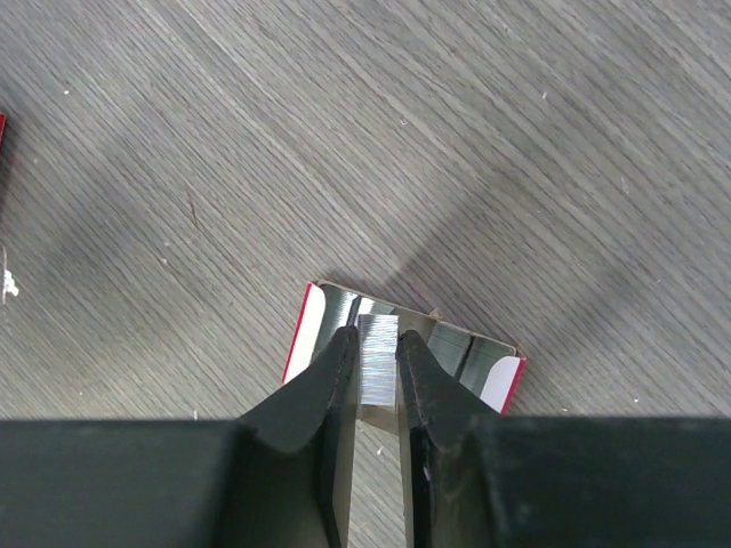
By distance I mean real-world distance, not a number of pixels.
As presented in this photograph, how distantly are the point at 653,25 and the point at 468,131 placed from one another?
2.25 inches

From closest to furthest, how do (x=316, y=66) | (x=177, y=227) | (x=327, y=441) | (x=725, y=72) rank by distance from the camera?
1. (x=327, y=441)
2. (x=725, y=72)
3. (x=316, y=66)
4. (x=177, y=227)

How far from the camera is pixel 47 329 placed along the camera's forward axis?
20.6 centimetres

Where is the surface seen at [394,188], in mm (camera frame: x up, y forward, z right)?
(27, 159, 10)

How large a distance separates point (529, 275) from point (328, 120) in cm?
8.1

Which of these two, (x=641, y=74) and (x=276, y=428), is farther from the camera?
(x=641, y=74)

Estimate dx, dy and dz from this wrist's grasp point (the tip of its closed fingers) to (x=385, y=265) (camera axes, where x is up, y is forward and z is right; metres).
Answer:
(0.023, 0.014, 0.004)

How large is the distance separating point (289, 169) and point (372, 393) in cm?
7.9

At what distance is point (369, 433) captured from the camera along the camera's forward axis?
174mm

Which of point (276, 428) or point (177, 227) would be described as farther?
point (177, 227)

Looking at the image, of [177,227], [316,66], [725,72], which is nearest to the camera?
[725,72]

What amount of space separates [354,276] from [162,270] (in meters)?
0.075

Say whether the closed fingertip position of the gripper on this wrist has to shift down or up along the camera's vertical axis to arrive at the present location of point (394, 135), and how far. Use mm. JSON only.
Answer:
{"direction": "up", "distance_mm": 64}

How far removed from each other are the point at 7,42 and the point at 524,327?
0.216m

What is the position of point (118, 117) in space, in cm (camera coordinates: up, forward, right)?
(5.7, 18.3, -9.0)

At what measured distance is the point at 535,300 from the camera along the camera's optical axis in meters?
0.152

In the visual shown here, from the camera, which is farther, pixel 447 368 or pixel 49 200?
pixel 49 200

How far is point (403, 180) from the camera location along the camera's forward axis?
158 mm

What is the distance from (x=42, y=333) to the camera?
0.680 ft

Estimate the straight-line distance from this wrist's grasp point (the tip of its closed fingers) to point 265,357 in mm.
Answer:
52

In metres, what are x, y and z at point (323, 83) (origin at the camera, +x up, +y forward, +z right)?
(0.061, 0.161, -0.013)

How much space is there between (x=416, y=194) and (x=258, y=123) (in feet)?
0.194

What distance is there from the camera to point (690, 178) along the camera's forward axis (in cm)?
13.5

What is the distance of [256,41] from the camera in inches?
6.48

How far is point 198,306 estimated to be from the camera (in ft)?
0.607

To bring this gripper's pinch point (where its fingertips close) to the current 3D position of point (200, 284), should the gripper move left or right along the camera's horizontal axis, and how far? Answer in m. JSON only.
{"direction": "left", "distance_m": 0.064}

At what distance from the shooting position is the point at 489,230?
6.01 inches
